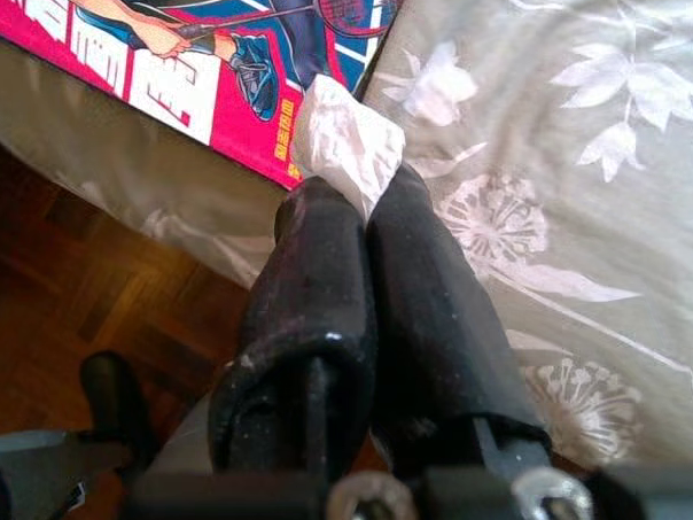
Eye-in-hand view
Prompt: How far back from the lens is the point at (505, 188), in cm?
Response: 23.7 cm

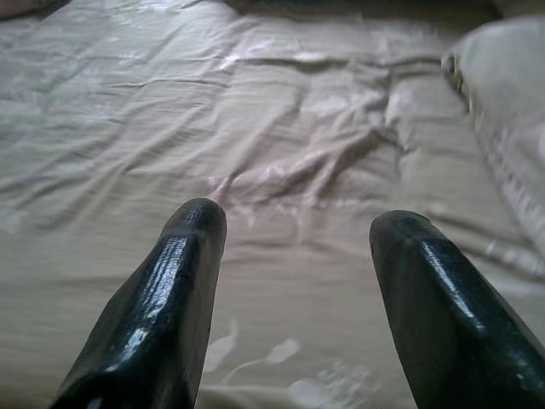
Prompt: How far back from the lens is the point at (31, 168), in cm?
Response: 46.6 cm

